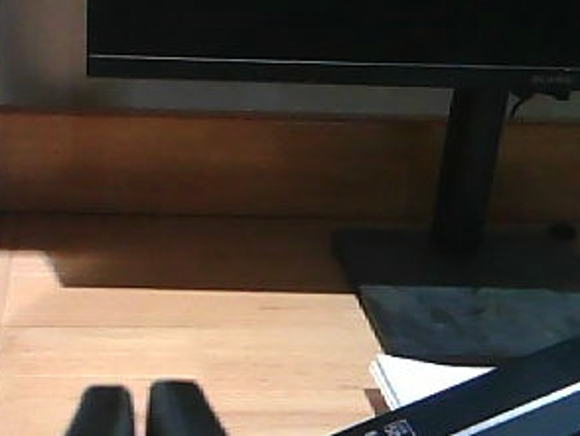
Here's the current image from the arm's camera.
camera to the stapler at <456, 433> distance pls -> Approximately 41.4 centimetres.
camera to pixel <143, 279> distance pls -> Approximately 63.3 centimetres.
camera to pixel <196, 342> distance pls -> Approximately 55.6 centimetres.
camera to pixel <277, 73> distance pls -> Approximately 57.3 centimetres.
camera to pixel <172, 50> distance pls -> Approximately 56.0 centimetres.
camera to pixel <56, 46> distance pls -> Approximately 72.3 centimetres.
